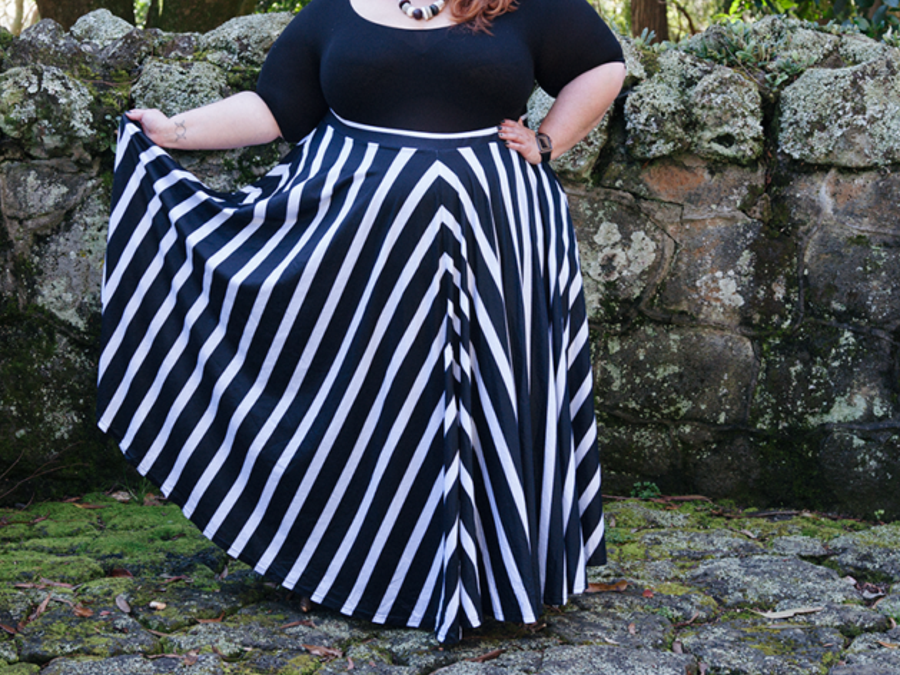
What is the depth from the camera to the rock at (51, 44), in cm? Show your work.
Edges: (9, 54), (85, 54)
Physical size across the line of sight ≈ 22.9 cm
Size in the image = 85 - 9 = 76 px
Focal length ≈ 1110 px
Depth = focal length * physical size / size in the image = 1110 * 22.9 / 76 = 334.5 cm
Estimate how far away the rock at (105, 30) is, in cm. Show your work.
Edges: (70, 31), (133, 27)
Physical size across the line of sight ≈ 20.5 cm
Size in the image = sqrt((133 - 70)^2 + (31 - 27)^2) = 63 px
Depth = focal length * physical size / size in the image = 1110 * 20.5 / 63 = 361.2 cm
